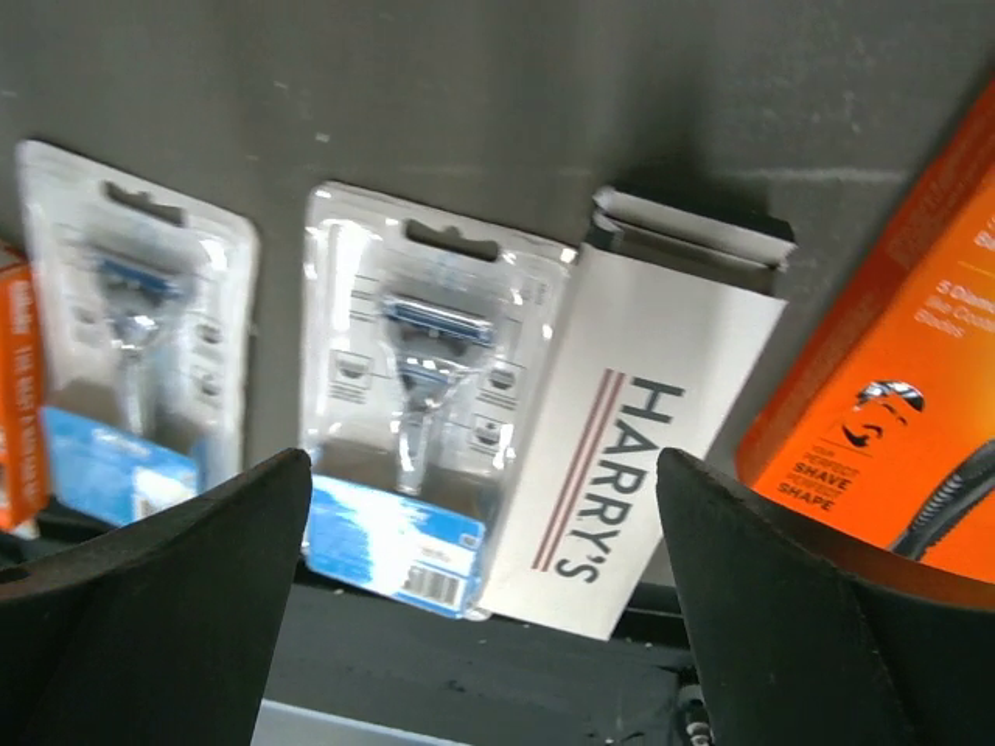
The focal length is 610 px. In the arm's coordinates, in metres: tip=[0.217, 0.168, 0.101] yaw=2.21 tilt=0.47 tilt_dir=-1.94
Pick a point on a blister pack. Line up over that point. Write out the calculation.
Blister pack: at (432, 303)
Spot straight below the gripper: (546, 331)
Error right in the image: about -0.042 m
Error up in the image: about 0.007 m
Image right, in the arm's axes = (cos(yaw), sin(yaw)) = (cos(2.21), sin(2.21)) = (-0.597, 0.803)
Image up, in the arm's axes = (-sin(yaw), cos(yaw)) = (-0.803, -0.597)
Move = error right * image right + error up * image up = -0.042 * (-0.597, 0.803) + 0.007 * (-0.803, -0.597) = (0.019, -0.038) m
Goal = tip + move = (0.217, 0.168) + (0.019, -0.038) = (0.236, 0.130) m
Distance to move = sqrt(0.019^2 + (-0.038)^2) = 0.042 m
Lined up to begin with (within 0.02 m)? 0.042 >= 0.02, so no
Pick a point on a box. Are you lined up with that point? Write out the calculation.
Box: at (661, 342)
Spot straight below the gripper: (546, 331)
Error right in the image: about 0.039 m
Error up in the image: about 0.014 m
Image right, in the arm's axes = (cos(yaw), sin(yaw)) = (cos(2.21), sin(2.21)) = (-0.597, 0.803)
Image up, in the arm's axes = (-sin(yaw), cos(yaw)) = (-0.803, -0.597)
Move = error right * image right + error up * image up = 0.039 * (-0.597, 0.803) + 0.014 * (-0.803, -0.597) = (-0.035, 0.023) m
Goal = tip + move = (0.217, 0.168) + (-0.035, 0.023) = (0.182, 0.191) m
Distance to move = sqrt((-0.035)^2 + 0.023^2) = 0.042 m
Lined up (within 0.02 m)? 0.042 >= 0.02, so no
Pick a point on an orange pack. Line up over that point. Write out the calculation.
Orange pack: at (22, 443)
Spot straight below the gripper: (546, 331)
Error right in the image: about -0.267 m
Error up in the image: about -0.091 m
Image right, in the arm's axes = (cos(yaw), sin(yaw)) = (cos(2.21), sin(2.21)) = (-0.597, 0.803)
Image up, in the arm's axes = (-sin(yaw), cos(yaw)) = (-0.803, -0.597)
Move = error right * image right + error up * image up = -0.267 * (-0.597, 0.803) + (-0.091) * (-0.803, -0.597) = (0.232, -0.160) m
Goal = tip + move = (0.217, 0.168) + (0.232, -0.160) = (0.449, 0.008) m
Distance to move = sqrt(0.232^2 + (-0.160)^2) = 0.282 m
Lined up to begin with (within 0.02 m)? 0.282 >= 0.02, so no
